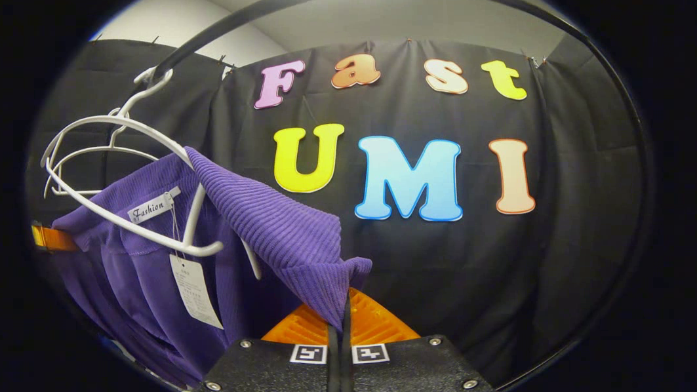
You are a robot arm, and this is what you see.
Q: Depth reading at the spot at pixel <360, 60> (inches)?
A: 31
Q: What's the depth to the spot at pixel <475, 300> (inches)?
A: 21
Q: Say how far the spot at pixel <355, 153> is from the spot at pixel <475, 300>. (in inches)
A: 29
